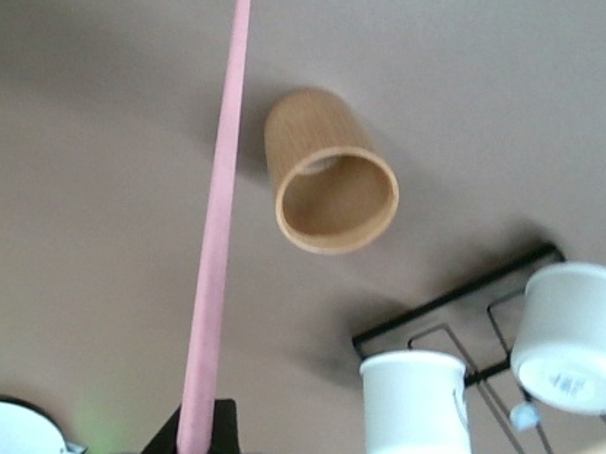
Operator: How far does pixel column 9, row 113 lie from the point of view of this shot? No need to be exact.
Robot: Approximately 441 mm.
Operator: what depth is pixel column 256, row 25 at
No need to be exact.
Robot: Approximately 432 mm.
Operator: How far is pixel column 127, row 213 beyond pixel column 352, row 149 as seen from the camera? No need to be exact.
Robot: Approximately 136 mm.
